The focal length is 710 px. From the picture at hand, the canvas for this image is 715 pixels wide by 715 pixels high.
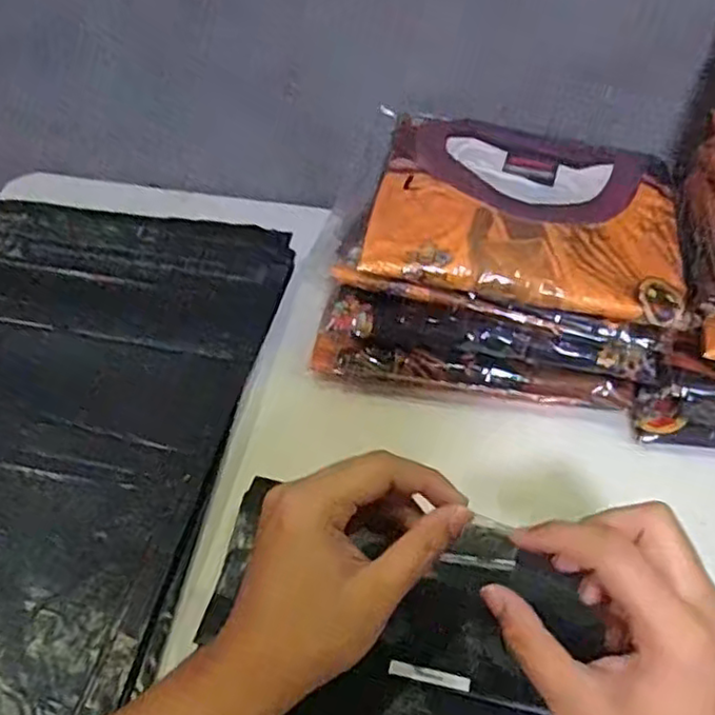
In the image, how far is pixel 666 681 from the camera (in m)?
0.286

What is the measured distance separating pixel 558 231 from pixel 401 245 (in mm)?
113

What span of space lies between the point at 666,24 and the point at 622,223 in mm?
171

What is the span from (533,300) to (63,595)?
1.145 feet

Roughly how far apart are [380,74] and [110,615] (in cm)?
48.6

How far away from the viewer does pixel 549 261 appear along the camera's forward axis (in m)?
0.476

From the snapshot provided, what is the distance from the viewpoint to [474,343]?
0.511 m

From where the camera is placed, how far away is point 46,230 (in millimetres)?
646

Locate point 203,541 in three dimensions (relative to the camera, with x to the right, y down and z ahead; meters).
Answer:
(-0.101, 0.122, 0.462)

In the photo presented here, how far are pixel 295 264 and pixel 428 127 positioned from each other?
0.531 ft

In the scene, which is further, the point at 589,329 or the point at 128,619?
the point at 589,329

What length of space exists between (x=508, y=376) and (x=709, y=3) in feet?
1.042

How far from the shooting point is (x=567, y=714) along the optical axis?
0.303m

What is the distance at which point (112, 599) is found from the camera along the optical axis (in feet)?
1.389

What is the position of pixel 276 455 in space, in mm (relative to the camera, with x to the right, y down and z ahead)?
(-60, 73, 522)

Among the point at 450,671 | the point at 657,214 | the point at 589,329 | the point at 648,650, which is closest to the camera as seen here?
the point at 648,650

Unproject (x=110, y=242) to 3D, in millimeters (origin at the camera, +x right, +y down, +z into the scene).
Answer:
(-218, -101, 629)

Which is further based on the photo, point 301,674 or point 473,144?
point 473,144

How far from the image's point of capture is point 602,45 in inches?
23.11

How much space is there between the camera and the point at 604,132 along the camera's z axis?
1.998 ft

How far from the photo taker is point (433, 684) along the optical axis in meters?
0.378

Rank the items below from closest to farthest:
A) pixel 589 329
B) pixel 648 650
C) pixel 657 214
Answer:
pixel 648 650 → pixel 589 329 → pixel 657 214

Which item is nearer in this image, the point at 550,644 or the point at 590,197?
the point at 550,644
